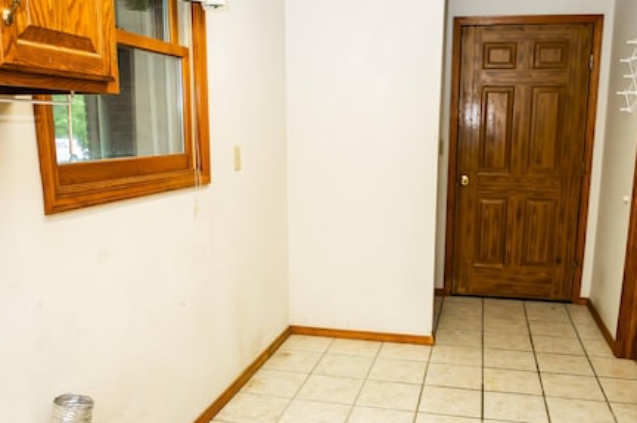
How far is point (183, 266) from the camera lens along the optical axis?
239cm

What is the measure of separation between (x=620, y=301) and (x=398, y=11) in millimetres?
2126

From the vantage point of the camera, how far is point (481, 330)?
3.80 meters

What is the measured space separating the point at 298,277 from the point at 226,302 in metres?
0.97

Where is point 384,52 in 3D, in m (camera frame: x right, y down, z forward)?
(0.38, -0.91, 3.38)

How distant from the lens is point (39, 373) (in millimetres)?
1637

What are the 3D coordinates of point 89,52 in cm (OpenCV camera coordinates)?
(-47, -33, 128)

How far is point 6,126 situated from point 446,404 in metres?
2.19

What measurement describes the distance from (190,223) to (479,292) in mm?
2859

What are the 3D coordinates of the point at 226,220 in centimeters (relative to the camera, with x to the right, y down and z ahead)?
(-43, 4, 278)

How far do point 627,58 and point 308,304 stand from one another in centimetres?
252

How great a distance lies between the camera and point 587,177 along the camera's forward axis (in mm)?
4228

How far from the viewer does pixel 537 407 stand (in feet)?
8.84

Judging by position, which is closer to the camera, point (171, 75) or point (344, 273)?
point (171, 75)

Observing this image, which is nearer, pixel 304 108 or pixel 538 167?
pixel 304 108

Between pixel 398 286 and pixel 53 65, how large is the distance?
8.84 ft

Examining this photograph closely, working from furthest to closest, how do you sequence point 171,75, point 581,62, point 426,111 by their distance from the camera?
1. point 581,62
2. point 426,111
3. point 171,75

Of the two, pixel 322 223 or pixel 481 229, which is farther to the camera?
pixel 481 229

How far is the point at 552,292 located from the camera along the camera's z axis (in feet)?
14.5

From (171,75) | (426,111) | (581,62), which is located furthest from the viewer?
(581,62)

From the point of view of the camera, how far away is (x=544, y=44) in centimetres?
419

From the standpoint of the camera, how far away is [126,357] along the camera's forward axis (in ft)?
6.69

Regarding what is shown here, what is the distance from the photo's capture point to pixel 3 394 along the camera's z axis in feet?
4.99
